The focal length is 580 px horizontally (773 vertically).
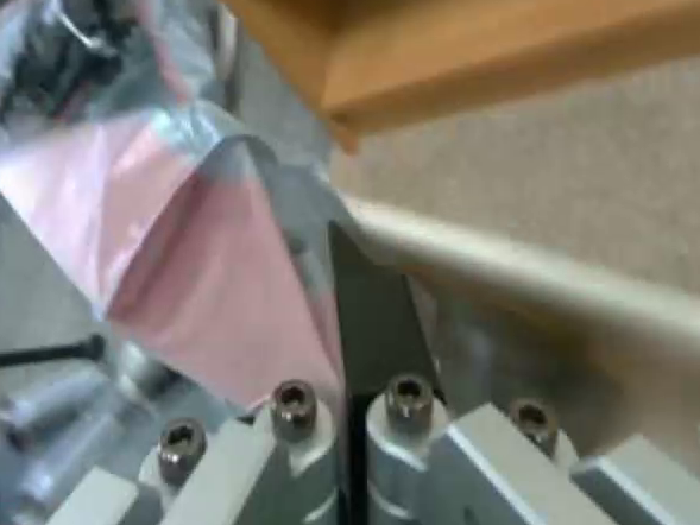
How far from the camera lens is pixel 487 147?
59.3cm

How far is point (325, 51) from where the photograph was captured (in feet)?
2.197

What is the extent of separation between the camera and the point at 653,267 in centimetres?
47.5

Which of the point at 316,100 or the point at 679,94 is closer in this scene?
the point at 679,94

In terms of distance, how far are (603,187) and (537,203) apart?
55mm

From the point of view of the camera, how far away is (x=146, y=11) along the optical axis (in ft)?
2.843

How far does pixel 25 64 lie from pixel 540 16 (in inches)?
34.90

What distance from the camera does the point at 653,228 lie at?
48.2 centimetres

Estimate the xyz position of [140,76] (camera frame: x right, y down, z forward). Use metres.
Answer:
(-0.345, -0.228, 0.902)

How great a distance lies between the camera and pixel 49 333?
0.991 metres

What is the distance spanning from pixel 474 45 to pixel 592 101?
0.363 feet

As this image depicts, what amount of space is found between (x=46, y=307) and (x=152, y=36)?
0.442 metres

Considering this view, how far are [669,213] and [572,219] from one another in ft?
0.237

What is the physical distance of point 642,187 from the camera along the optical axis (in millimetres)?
496

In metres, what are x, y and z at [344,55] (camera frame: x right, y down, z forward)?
(-0.009, -0.179, 0.657)

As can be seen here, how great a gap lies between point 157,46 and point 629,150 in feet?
2.148

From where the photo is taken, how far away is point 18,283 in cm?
111.5

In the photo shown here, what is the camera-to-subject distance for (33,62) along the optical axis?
961mm

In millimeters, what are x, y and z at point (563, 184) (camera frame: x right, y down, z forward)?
(187, -53, 536)
